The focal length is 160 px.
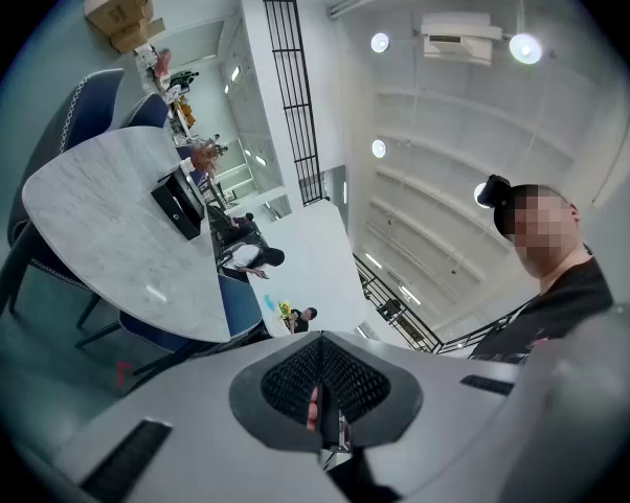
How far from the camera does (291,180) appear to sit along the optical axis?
445.3 cm

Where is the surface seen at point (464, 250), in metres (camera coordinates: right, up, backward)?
(4.609, 0.038, -3.798)

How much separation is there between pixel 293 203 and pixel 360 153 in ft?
9.642

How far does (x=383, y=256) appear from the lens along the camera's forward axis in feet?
24.827

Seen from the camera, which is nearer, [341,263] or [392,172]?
[341,263]

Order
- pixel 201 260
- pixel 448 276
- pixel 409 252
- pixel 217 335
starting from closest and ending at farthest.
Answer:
1. pixel 217 335
2. pixel 201 260
3. pixel 448 276
4. pixel 409 252

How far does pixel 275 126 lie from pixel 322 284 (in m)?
3.996

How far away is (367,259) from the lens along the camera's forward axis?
26.968ft

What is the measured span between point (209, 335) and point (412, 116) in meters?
5.608

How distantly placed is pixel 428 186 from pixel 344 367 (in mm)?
5515

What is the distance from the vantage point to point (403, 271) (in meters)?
6.712

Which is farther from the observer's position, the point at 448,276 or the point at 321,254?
the point at 448,276

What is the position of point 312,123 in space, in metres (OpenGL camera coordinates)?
(-0.085, 3.453, -3.597)

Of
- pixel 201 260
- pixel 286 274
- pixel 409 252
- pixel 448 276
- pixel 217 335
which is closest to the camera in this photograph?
pixel 217 335

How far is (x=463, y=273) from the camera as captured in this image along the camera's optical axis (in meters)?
4.086

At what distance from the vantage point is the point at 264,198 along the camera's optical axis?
14.228 ft

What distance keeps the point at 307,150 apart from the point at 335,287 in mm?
3903

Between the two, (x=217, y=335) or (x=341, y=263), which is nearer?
(x=217, y=335)

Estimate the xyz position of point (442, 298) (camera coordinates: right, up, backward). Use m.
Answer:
(5.141, -1.914, -5.225)

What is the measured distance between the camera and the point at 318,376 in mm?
92

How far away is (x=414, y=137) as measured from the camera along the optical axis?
343.5 centimetres

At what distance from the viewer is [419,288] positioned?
20.341 feet

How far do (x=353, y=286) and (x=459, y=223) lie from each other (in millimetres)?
3690
